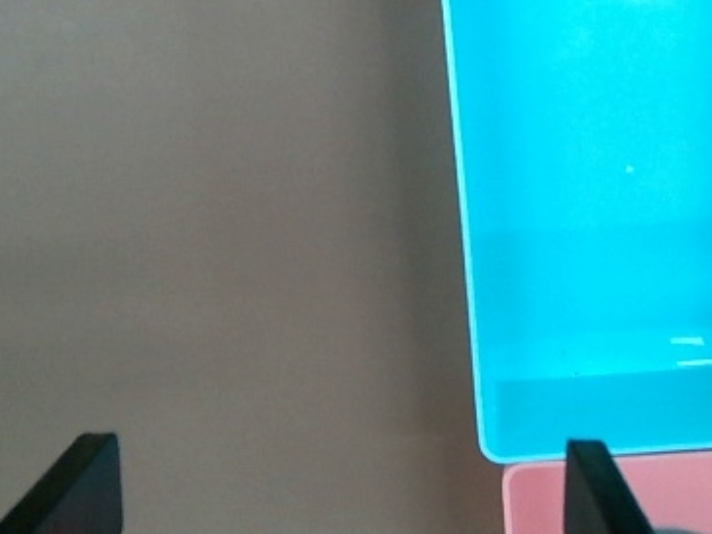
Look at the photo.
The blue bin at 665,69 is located 439 mm from the end effector's fingertips.
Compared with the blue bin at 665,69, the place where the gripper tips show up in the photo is lower.
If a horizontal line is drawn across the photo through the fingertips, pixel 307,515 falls below it.
